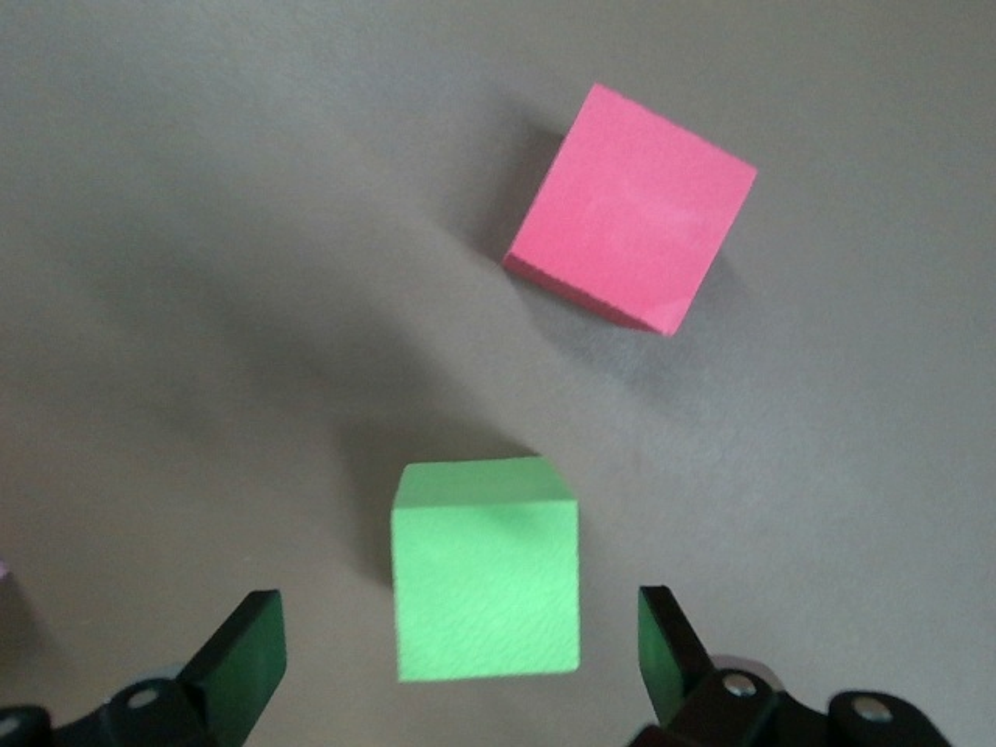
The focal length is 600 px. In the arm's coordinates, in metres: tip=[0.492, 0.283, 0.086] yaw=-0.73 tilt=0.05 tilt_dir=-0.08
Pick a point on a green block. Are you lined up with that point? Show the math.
Green block: at (483, 529)
Where the gripper would land: (463, 548)
Offset right in the picture ≈ 0.007 m
Offset up in the picture ≈ 0.006 m
Picture right, in the arm's axes = (cos(yaw), sin(yaw)) = (cos(-0.73), sin(-0.73)) = (0.745, -0.667)
Picture up, in the arm's axes = (-sin(yaw), cos(yaw)) = (0.667, 0.745)
Move = offset right * picture right + offset up * picture up = 0.007 * (0.745, -0.667) + 0.006 * (0.667, 0.745) = (0.009, 0.000) m
Goal = tip + move = (0.492, 0.283) + (0.009, 0.000) = (0.501, 0.283) m
Length of the move = sqrt(0.009^2 + 0.000^2) = 0.009 m
Lined up (within 0.02 m)? 0.009 < 0.02, so yes
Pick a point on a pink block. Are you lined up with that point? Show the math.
Pink block: at (638, 203)
Where the gripper would land: (463, 548)
Offset right in the picture ≈ 0.058 m
Offset up in the picture ≈ 0.111 m
Picture right, in the arm's axes = (cos(yaw), sin(yaw)) = (cos(-0.73), sin(-0.73)) = (0.745, -0.667)
Picture up, in the arm's axes = (-sin(yaw), cos(yaw)) = (0.667, 0.745)
Move = offset right * picture right + offset up * picture up = 0.058 * (0.745, -0.667) + 0.111 * (0.667, 0.745) = (0.117, 0.044) m
Goal = tip + move = (0.492, 0.283) + (0.117, 0.044) = (0.609, 0.327) m
Length of the move = sqrt(0.117^2 + 0.044^2) = 0.125 m
Lined up (within 0.02 m)? 0.125 >= 0.02, so no
